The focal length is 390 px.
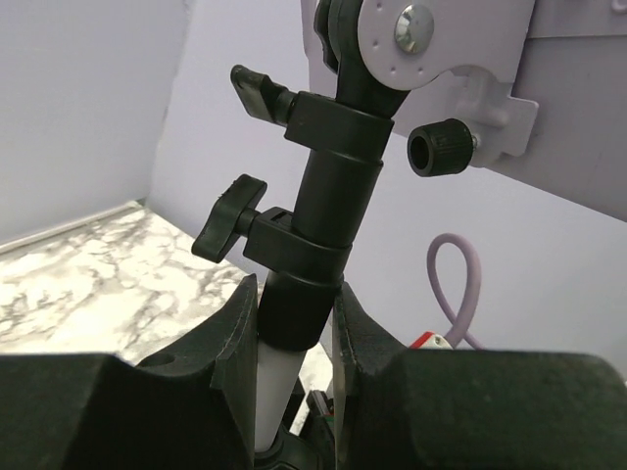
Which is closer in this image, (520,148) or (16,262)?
(520,148)

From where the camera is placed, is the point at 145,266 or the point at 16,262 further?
the point at 145,266

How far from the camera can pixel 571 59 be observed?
100 mm

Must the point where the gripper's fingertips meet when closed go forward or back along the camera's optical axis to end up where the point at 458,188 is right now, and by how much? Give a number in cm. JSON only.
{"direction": "forward", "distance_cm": 45.0}

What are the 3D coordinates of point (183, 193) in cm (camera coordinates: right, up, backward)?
(-28.3, 9.9, -81.5)

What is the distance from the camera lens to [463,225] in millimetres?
617

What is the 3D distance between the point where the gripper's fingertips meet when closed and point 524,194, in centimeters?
52.3

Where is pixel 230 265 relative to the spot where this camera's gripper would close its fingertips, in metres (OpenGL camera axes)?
(-0.166, -0.033, -0.621)

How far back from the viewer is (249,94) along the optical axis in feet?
0.359

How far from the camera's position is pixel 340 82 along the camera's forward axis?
0.338 ft

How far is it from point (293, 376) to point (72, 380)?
0.370ft

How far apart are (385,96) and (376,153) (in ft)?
0.051

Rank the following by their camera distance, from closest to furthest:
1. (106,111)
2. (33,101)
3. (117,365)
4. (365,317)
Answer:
(117,365)
(365,317)
(33,101)
(106,111)

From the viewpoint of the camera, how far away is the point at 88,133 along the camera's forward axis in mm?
620

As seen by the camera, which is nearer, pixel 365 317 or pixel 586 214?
pixel 365 317

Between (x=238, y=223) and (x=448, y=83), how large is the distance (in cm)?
8.5

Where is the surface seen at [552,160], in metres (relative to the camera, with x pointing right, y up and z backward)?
(0.070, 0.024, -0.113)

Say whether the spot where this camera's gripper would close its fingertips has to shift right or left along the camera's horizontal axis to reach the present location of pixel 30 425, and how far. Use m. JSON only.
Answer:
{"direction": "left", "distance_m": 0.016}

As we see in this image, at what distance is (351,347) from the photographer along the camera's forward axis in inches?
3.27

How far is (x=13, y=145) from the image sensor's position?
1.702 feet

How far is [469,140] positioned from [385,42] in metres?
0.046

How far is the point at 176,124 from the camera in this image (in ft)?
2.494

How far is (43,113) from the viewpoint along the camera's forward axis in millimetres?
531

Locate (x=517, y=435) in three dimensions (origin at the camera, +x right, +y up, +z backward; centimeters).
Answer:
(1.6, -1.5, -3.0)

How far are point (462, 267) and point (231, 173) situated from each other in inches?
18.17

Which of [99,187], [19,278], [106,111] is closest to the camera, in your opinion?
[19,278]

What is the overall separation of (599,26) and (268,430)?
0.165 meters
